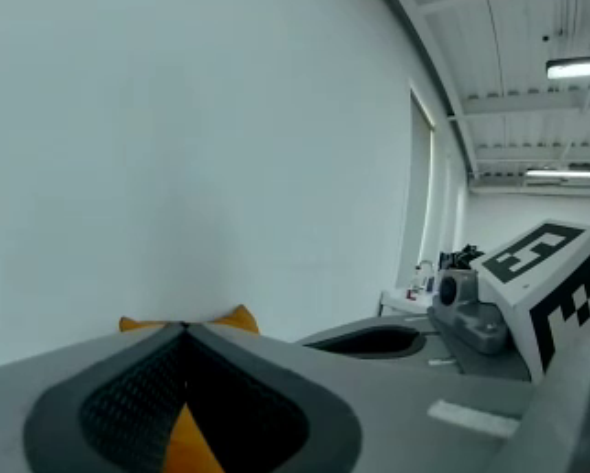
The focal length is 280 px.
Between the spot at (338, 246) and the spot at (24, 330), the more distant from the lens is the spot at (338, 246).
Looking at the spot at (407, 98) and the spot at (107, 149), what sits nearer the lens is the spot at (107, 149).
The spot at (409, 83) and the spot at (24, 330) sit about 2.452 m from each other.
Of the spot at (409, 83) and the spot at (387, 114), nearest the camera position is the spot at (387, 114).
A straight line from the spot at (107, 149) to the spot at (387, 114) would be 1.513 m long.
